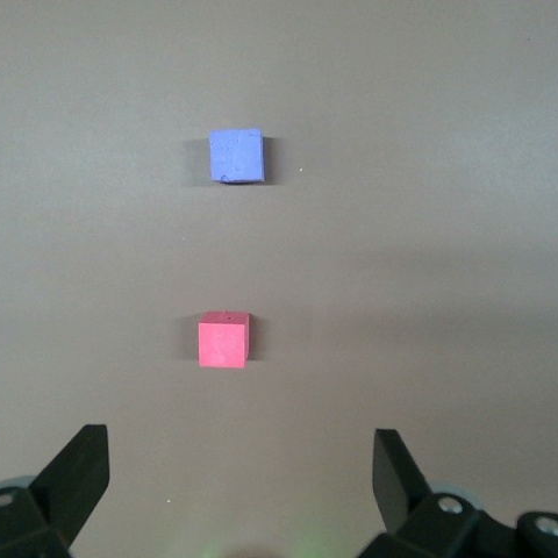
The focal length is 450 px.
1. how wide would u say the purple-blue block seen at (236, 150) is
In cm, please.
6.2
